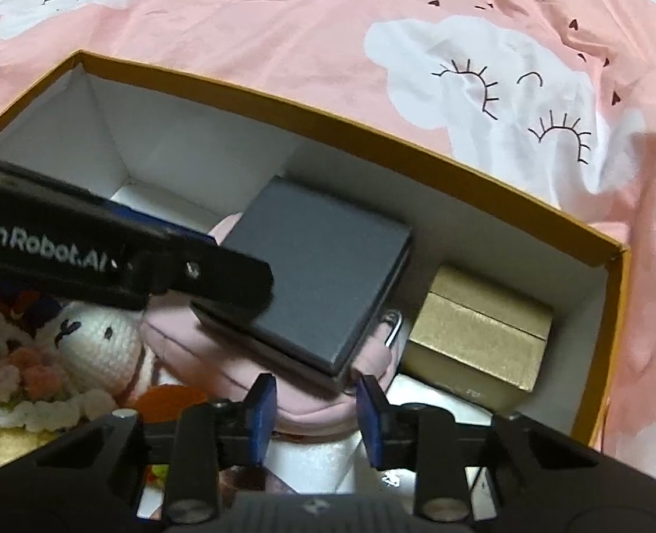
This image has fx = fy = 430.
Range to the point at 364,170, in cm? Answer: 17.4 centimeters from the camera.
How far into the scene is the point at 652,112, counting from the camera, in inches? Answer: 8.2 inches, roughly.
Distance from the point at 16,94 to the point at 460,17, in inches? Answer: Looks like 15.3 inches.
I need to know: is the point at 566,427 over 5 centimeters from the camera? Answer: yes
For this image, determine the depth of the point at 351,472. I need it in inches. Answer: 7.5 inches, roughly.
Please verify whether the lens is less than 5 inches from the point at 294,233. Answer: no
